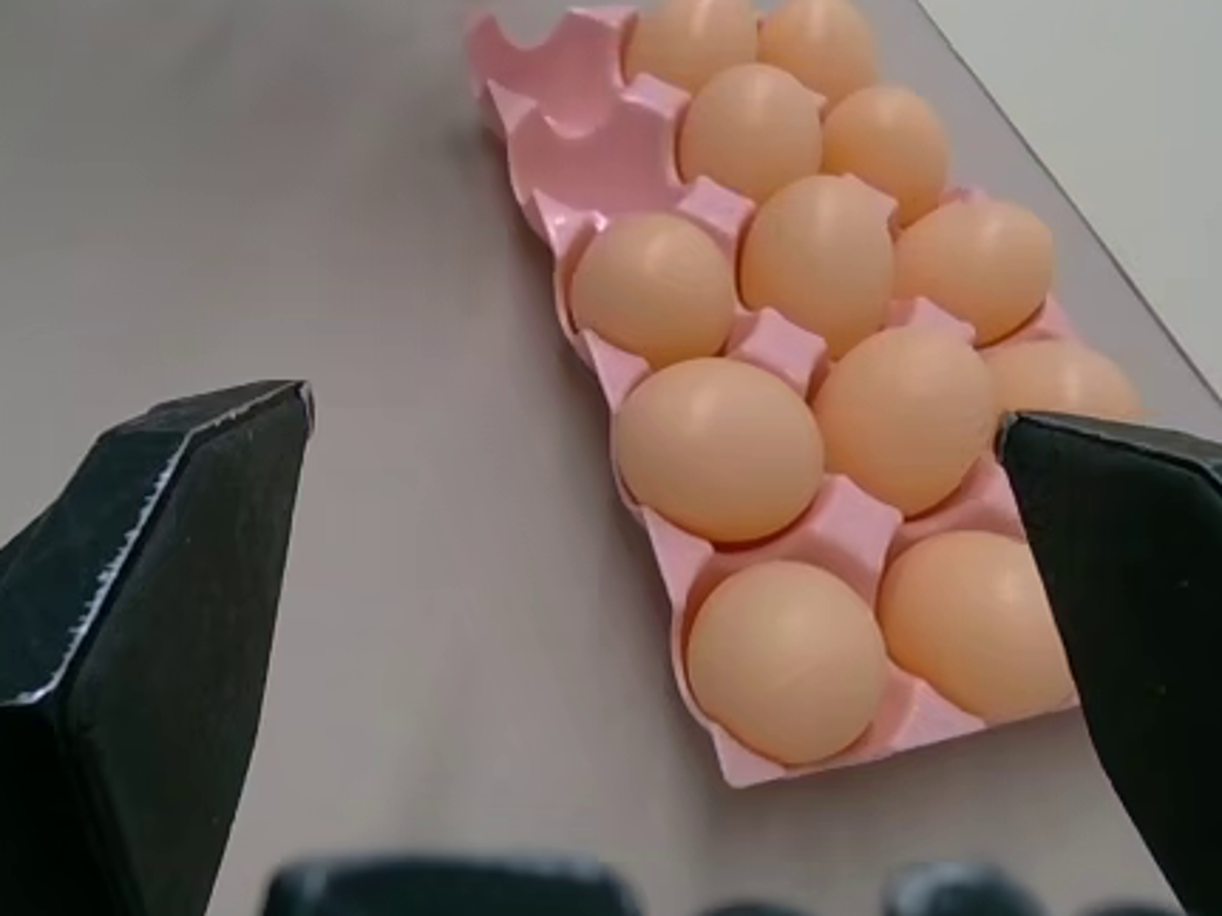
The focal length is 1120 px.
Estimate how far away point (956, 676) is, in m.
0.221
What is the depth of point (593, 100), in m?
0.330
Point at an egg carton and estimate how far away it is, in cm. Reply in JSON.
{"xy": [582, 137], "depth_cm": 31.1}
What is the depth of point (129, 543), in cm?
6.5
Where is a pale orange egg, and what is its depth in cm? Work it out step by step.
Pixel: (968, 616)
Endpoints: (940, 538), (998, 722)
Size in pixels = √((998 − 940)² + (722 − 538)²) = 193 px
Real size ≈ 3.8 cm
Depth = focal length × real size ÷ size in pixels = 1120 × 3.8 ÷ 193 = 22.1 cm
